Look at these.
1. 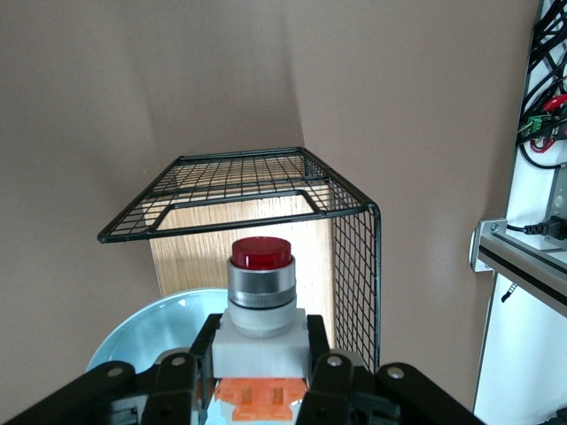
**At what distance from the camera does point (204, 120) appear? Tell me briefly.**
40.5 cm, roughly.

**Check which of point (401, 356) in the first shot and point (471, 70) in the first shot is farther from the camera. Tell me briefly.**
point (401, 356) in the first shot

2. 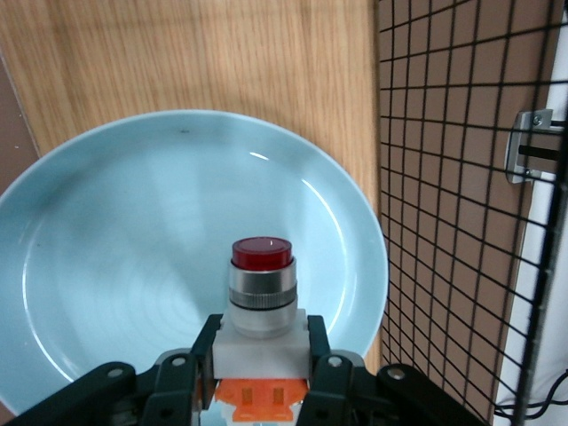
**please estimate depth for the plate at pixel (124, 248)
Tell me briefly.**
Close to 16.0 cm.

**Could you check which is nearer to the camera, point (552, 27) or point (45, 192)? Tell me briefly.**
The nearer one is point (45, 192).

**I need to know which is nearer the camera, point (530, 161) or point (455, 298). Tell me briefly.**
Point (530, 161) is in front.

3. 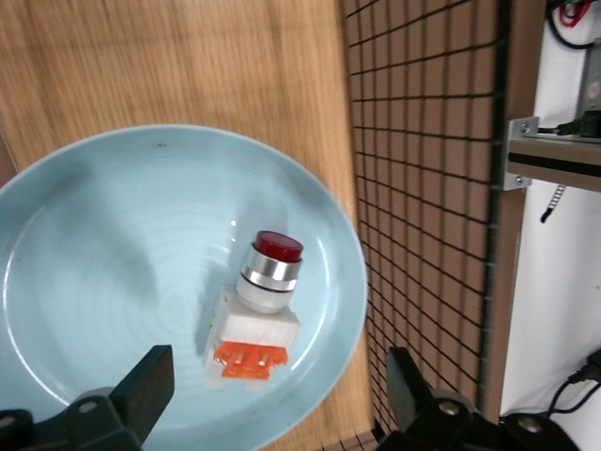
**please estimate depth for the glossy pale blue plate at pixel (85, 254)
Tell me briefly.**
Around 16.8 cm.

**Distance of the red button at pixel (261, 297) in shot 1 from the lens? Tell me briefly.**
It's 12.8 cm away.

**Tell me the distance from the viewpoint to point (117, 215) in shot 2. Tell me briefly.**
About 15.3 cm from the camera.

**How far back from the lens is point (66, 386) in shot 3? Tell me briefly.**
I'd estimate 18.3 cm.

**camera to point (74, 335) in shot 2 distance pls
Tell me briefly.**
That's 16.5 cm.

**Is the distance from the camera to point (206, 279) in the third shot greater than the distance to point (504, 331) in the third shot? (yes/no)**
no

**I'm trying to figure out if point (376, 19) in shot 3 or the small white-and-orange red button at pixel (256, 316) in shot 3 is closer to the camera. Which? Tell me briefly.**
Looks like point (376, 19) in shot 3.

